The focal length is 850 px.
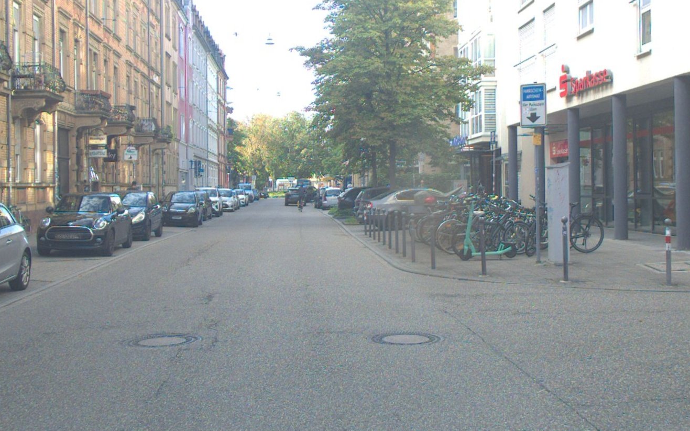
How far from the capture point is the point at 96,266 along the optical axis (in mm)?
17266

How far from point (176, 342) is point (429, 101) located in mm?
26963

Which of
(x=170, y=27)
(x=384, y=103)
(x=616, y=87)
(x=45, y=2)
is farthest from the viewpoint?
(x=170, y=27)

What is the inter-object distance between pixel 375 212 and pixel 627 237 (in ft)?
27.8

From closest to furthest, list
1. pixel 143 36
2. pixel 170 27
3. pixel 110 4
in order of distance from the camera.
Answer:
pixel 110 4
pixel 143 36
pixel 170 27

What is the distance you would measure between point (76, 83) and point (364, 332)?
30.0m

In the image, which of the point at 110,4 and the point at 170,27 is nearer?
the point at 110,4

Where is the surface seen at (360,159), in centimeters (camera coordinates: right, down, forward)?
(86, -292, 4638)

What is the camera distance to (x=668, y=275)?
1319 centimetres

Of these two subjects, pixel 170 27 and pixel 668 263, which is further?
pixel 170 27

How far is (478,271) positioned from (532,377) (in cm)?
808

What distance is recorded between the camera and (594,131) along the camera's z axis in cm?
3104

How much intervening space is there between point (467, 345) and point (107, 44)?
3602 cm

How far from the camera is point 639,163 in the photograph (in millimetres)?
22701

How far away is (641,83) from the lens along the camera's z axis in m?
17.9

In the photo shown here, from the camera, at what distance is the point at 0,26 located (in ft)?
85.0

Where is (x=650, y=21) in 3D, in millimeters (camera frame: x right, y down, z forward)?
(6433, -3895, 17729)

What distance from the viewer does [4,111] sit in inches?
1029

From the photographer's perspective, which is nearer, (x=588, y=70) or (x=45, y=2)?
(x=588, y=70)

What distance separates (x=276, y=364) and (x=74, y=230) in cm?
1359

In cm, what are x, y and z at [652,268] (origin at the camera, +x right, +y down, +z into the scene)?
(506, 84, 1406)

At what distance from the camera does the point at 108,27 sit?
41.4 meters

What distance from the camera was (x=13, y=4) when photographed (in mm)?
27165
